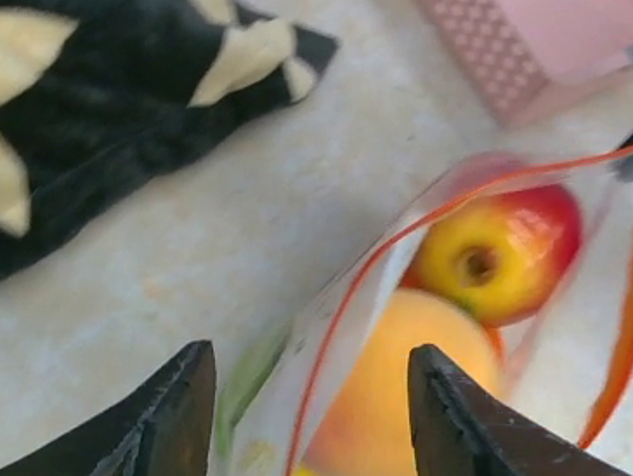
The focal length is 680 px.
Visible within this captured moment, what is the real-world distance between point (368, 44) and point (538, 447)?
1.554 feet

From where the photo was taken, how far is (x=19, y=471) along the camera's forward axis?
0.080 metres

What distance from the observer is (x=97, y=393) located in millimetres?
410

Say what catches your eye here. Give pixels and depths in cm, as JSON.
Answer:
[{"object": "red apple", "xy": [503, 251], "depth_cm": 28.9}]

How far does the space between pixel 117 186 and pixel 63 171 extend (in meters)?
0.037

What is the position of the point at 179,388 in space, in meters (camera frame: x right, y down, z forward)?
(-0.023, 0.026, 0.114)

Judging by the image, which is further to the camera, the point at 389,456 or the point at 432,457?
the point at 389,456

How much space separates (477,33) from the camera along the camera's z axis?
48.8 cm

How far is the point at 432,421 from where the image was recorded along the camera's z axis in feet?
0.391

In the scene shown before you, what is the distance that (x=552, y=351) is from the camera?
0.462m

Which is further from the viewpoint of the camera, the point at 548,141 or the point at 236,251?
the point at 548,141

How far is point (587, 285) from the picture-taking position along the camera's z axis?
19.01 inches

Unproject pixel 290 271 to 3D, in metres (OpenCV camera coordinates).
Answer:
(-0.018, 0.023, 0.455)

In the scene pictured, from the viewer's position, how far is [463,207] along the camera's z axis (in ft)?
0.951

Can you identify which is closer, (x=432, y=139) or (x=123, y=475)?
(x=123, y=475)

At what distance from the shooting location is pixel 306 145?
490 millimetres

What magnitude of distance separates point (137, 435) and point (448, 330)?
189 mm

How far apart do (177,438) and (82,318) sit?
1.120ft
